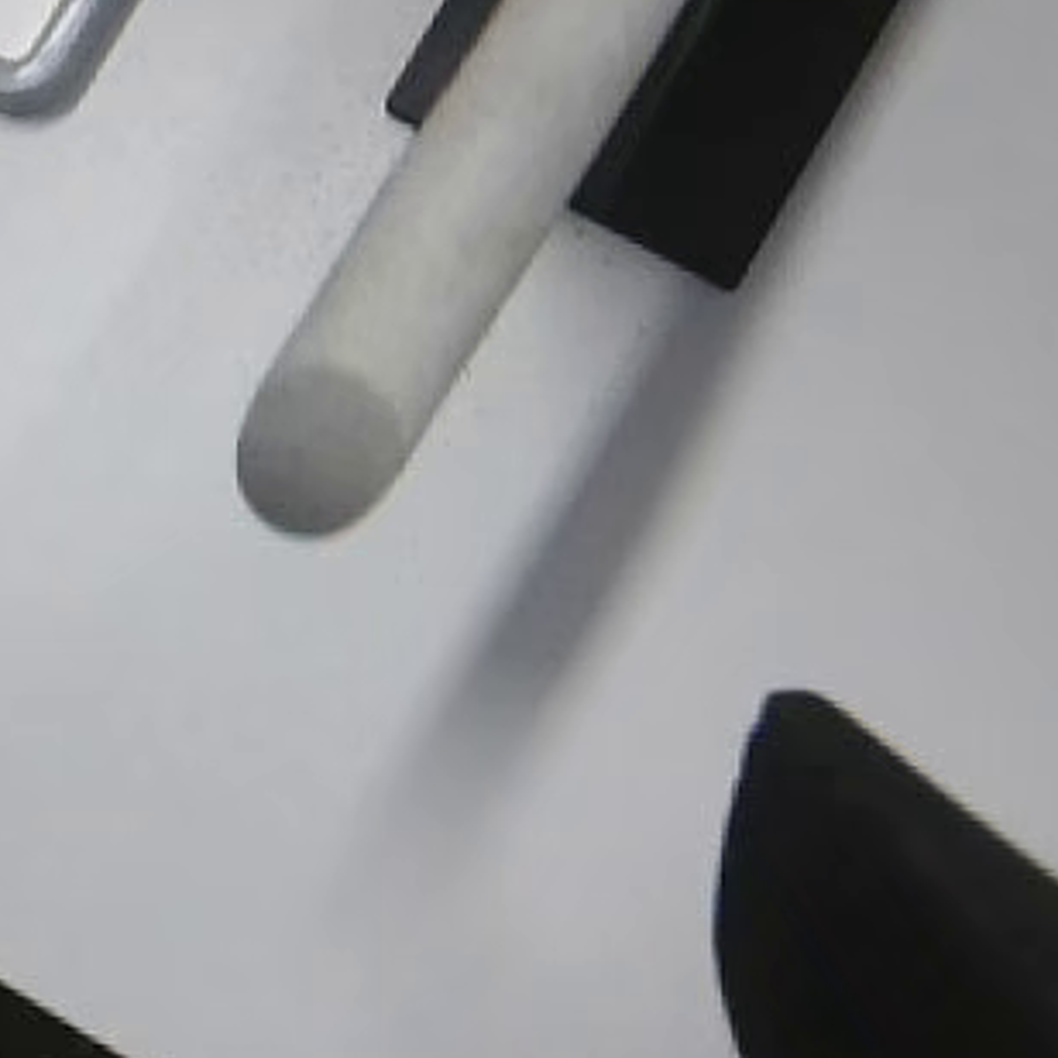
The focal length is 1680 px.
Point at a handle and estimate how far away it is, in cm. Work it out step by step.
Location: (468, 204)
Edges: (459, 75), (593, 158)
Apparent span = sqrt((593 - 459)^2 + (158 - 75)^2) = 158 px
Physical span ≈ 1.8 cm
Depth = focal length * physical span / apparent span = 1680 * 1.8 / 158 = 19.1 cm
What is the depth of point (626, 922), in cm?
31.4
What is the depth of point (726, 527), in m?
0.32
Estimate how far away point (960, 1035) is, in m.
0.09
